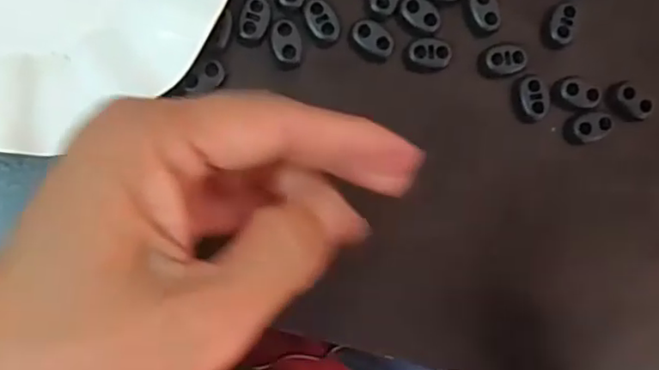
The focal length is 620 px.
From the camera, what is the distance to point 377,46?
282 mm

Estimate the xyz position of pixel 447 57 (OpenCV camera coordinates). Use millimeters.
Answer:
(55, -59, 286)

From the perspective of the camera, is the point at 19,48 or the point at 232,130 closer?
the point at 232,130

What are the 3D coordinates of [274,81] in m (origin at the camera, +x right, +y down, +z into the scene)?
(-0.025, -0.048, 0.285)

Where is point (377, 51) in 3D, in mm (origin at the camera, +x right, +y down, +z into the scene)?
(22, -61, 283)

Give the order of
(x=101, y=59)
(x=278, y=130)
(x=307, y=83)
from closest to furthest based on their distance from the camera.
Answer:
(x=278, y=130)
(x=101, y=59)
(x=307, y=83)

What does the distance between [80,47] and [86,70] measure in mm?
12

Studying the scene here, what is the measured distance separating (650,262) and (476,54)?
13.6 centimetres

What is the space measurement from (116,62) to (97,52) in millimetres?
10

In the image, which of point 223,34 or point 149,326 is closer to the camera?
point 149,326

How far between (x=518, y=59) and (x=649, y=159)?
8.5 centimetres

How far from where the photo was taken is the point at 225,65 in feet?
0.915

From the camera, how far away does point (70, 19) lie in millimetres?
267

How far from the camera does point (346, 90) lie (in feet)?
0.966

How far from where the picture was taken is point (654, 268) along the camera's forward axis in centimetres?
30.7

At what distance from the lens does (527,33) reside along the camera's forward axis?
299 mm

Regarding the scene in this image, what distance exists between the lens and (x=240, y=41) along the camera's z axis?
27.9cm

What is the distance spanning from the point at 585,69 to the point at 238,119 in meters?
0.209

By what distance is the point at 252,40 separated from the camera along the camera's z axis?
279 mm

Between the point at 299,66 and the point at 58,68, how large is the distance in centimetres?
10.4

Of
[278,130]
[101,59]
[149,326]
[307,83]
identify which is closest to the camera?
[149,326]

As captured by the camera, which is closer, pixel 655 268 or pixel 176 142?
pixel 176 142

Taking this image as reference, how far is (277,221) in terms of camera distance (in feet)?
0.528
